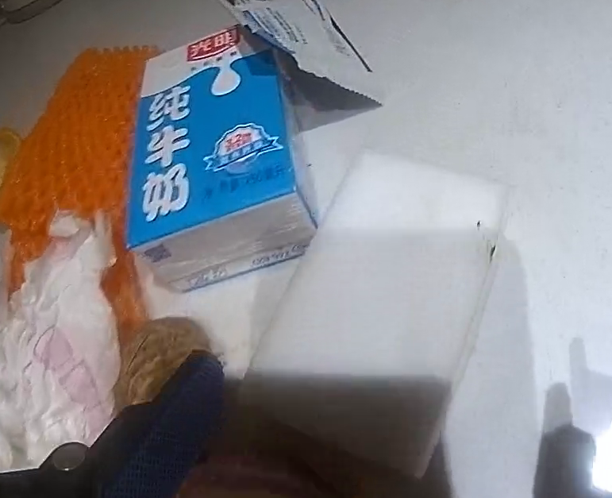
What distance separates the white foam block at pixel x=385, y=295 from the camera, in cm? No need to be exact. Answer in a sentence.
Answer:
The white foam block at pixel x=385, y=295 sits about 15 cm away.
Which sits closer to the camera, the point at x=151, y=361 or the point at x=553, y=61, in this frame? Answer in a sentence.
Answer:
The nearer one is the point at x=151, y=361.
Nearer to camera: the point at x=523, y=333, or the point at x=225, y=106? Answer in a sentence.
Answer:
The closer one is the point at x=523, y=333.
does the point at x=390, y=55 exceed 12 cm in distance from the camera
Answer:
Yes
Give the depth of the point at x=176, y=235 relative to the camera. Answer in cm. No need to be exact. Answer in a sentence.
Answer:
That's 16 cm.
